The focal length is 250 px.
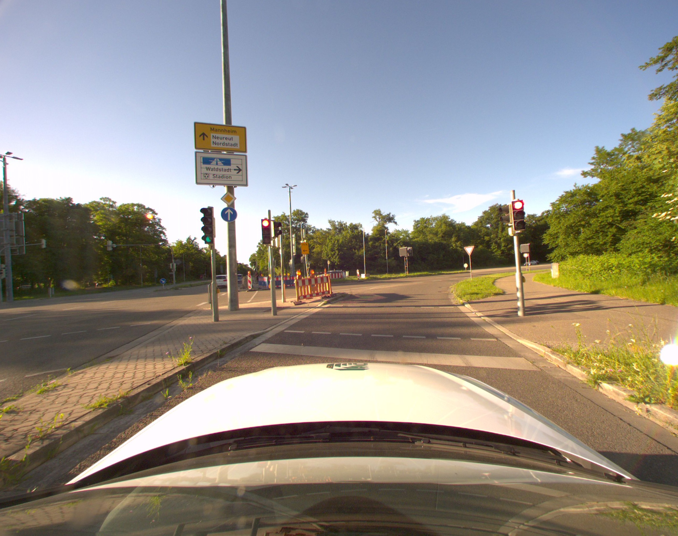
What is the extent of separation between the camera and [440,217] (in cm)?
7692

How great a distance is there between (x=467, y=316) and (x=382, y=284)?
14.7m

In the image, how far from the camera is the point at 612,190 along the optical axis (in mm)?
20046

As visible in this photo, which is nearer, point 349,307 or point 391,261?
point 349,307

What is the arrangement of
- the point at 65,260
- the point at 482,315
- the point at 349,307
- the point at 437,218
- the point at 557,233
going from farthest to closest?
the point at 437,218
the point at 65,260
the point at 557,233
the point at 349,307
the point at 482,315

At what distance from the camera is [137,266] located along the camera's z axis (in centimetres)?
5769

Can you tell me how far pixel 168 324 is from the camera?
7.92 m

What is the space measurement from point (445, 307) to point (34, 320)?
15.5m

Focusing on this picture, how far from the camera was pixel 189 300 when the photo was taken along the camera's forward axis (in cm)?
1498

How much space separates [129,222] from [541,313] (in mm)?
73544

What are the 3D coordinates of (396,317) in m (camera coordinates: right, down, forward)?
(1.62, 1.52, 7.74)

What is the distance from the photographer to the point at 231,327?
22.6ft

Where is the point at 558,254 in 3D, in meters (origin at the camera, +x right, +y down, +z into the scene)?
(19.66, -1.11, 23.23)

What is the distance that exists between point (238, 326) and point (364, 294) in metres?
8.19

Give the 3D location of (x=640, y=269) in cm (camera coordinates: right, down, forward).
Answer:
(1201, 11, 1025)

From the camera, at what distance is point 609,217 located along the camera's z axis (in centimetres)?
1959

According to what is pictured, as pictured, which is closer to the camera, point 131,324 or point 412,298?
point 131,324

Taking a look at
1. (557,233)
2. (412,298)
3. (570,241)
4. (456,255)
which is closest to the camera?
(412,298)

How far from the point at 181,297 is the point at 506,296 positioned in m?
19.3

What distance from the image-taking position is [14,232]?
83.4 feet

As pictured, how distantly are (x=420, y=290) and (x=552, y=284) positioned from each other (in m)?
6.70

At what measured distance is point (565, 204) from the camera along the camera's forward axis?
22900mm

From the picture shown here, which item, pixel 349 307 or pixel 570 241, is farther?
pixel 570 241
